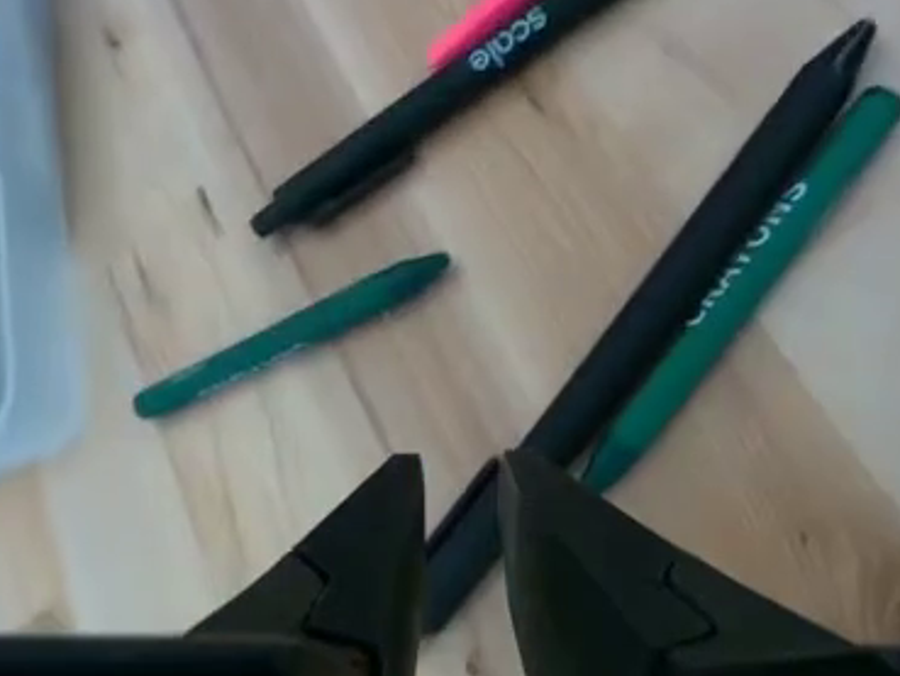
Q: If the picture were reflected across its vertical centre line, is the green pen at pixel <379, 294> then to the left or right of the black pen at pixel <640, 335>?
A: right
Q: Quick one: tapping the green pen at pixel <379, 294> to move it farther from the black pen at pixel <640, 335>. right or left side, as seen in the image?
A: right
